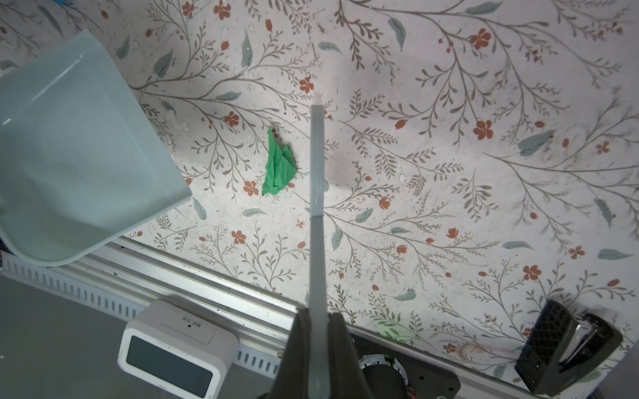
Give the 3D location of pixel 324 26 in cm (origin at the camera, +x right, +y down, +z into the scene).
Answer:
(0.5, -15.5, 21.9)

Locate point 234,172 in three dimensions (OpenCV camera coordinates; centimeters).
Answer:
(-9.8, -2.9, 27.1)

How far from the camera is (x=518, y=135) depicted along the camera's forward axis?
0.225 metres

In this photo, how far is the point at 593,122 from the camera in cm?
21.4

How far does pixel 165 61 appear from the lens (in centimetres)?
24.5

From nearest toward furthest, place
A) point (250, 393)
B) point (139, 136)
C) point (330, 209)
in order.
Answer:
point (139, 136) → point (330, 209) → point (250, 393)

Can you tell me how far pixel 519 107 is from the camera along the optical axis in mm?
218

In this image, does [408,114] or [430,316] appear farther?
[430,316]

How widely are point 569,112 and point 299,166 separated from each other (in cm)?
26.2

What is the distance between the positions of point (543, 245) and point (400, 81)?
0.738 feet

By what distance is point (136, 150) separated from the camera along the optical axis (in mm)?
182

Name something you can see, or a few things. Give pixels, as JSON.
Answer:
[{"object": "thin scraper", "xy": [317, 207]}]

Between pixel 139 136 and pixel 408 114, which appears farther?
pixel 408 114

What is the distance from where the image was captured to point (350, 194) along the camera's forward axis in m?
0.261

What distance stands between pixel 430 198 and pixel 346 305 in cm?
16.1

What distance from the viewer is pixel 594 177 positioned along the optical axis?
0.743 feet

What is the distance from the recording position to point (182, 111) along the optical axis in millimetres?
258

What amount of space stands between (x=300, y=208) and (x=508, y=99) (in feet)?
0.753
